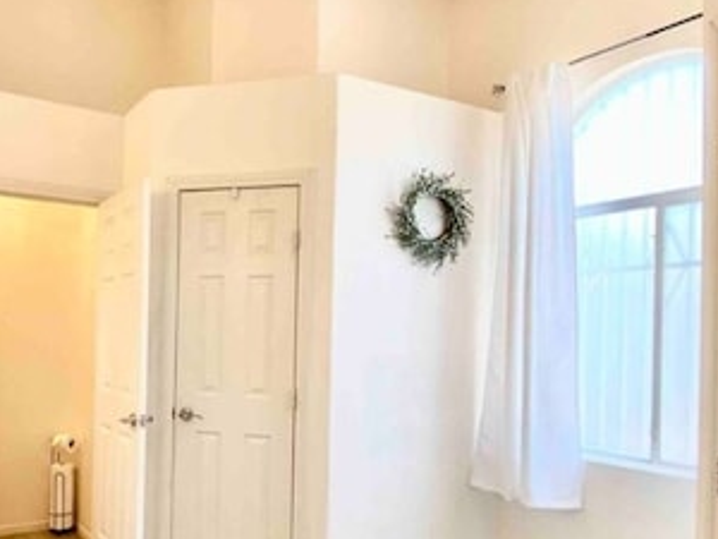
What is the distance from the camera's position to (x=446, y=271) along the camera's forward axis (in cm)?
344

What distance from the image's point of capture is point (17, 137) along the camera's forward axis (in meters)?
3.13

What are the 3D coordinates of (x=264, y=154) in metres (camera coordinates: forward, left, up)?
(3.14, 0.47, 0.53)

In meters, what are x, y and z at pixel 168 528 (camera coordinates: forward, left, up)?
(2.95, 0.92, -1.25)

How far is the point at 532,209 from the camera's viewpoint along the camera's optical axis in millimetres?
3343

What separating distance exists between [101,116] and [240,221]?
106cm

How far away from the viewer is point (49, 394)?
3893 millimetres

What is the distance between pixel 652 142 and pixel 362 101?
1.30m

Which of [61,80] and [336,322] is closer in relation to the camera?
[336,322]

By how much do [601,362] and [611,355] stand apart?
0.05 m

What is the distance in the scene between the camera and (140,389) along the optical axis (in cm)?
274

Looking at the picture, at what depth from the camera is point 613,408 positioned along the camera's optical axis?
3.26 m

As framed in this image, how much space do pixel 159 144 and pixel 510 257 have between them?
179 centimetres

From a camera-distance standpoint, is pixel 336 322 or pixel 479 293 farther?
pixel 479 293

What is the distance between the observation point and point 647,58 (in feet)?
10.9

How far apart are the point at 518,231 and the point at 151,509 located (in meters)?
2.21

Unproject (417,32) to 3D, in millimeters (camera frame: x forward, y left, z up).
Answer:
(4056, -281, 1335)

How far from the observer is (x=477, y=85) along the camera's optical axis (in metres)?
4.01

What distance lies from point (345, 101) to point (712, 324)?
191cm

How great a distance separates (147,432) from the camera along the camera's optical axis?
2917 millimetres
